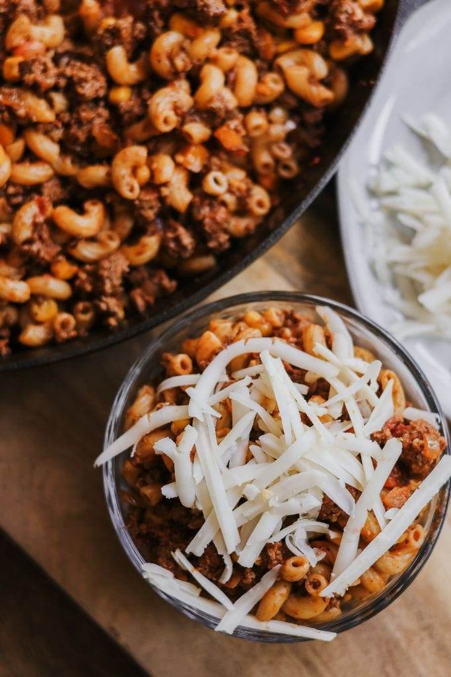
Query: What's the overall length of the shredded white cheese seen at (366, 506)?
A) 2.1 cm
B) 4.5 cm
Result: B
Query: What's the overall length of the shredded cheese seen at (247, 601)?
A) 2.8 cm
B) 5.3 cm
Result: A
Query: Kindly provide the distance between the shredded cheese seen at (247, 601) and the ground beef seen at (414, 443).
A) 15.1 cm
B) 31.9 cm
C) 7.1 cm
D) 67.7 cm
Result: C
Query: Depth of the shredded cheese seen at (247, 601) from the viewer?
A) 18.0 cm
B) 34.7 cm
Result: B
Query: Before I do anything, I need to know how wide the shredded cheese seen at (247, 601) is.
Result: 0.5 cm
